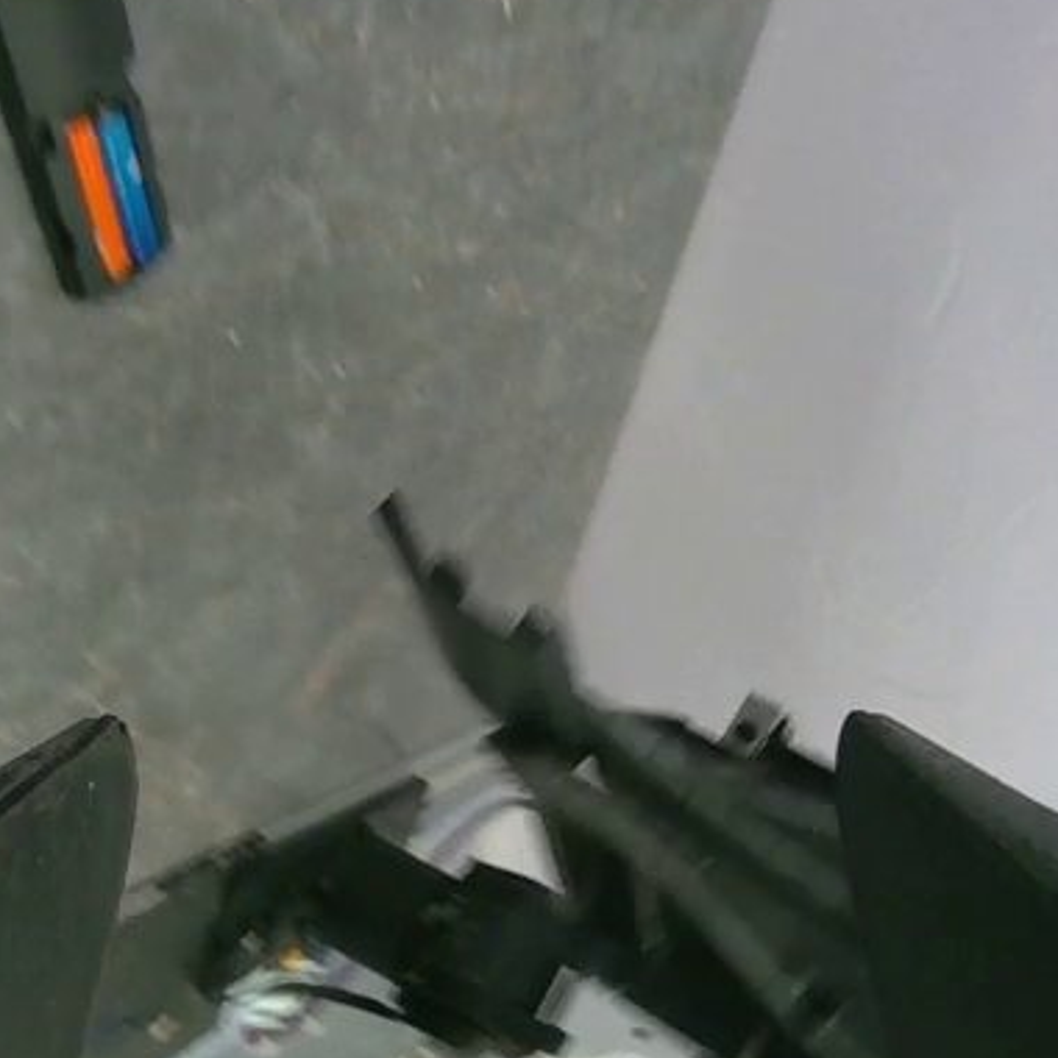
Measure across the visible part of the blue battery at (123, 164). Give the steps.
Physical size ~ 4.2 cm
Edge pixels: (109, 111), (149, 262)
Size in the image = sqrt((149 - 109)**2 + (262 - 111)**2) = 156 px
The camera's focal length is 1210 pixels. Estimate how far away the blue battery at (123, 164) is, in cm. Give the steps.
Depth = focal length * physical size / size in the image = 1210 * 4.2 / 156 = 32.6 cm
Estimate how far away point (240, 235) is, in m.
0.38
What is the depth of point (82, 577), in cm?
37.8
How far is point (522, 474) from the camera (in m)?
0.69
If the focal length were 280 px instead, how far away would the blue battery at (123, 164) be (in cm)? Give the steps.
Depth = focal length * physical size / size in the image = 280 * 4.2 / 156 = 7.5 cm
